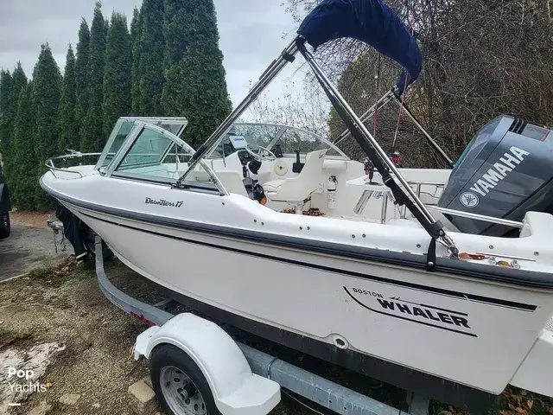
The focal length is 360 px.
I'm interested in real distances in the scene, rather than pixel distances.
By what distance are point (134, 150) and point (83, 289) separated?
6.40ft

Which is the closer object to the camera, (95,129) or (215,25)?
(215,25)

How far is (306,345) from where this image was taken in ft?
6.66

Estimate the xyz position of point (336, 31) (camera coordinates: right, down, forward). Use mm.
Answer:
(301, -882, 1816)

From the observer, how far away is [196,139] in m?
6.62

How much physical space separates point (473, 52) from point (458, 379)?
151 inches

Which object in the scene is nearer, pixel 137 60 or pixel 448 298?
pixel 448 298

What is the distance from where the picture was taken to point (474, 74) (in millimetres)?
4133

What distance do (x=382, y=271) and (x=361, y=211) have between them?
1.34 meters

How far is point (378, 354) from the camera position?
1763 mm

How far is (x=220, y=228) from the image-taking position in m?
2.08

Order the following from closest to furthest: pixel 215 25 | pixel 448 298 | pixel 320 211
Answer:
pixel 448 298
pixel 320 211
pixel 215 25

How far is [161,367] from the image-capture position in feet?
7.07

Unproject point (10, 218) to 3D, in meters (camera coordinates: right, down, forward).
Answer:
(-6.95, 0.28, 9.47)

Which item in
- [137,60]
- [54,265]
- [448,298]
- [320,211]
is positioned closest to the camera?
[448,298]

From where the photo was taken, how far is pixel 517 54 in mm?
3951

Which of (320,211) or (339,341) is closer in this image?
(339,341)

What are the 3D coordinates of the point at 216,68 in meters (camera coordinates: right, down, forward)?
(-1.09, -2.52, 6.58)

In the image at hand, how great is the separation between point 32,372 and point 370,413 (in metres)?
2.40

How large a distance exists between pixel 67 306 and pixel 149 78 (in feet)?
17.3

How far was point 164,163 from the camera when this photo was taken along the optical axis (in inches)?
121

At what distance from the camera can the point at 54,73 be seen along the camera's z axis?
1005 centimetres

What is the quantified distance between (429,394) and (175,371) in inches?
55.8
